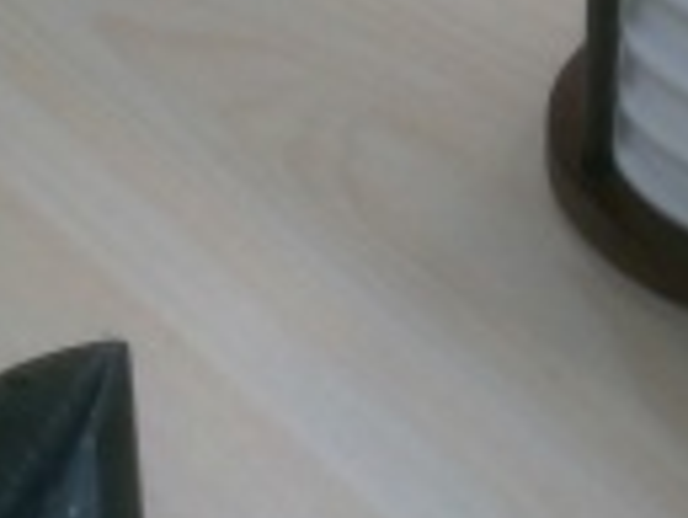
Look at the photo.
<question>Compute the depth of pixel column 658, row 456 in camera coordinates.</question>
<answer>Approx. 8.3 inches.</answer>
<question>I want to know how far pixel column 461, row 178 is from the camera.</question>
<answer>Approx. 10.7 inches.</answer>
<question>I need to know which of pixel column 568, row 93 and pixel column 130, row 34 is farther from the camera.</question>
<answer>Pixel column 130, row 34.</answer>
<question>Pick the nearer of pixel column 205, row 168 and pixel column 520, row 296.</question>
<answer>Pixel column 520, row 296.</answer>
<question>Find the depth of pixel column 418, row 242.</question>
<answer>Approx. 10.1 inches.</answer>
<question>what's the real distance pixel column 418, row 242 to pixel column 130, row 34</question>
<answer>Approx. 4.5 inches.</answer>
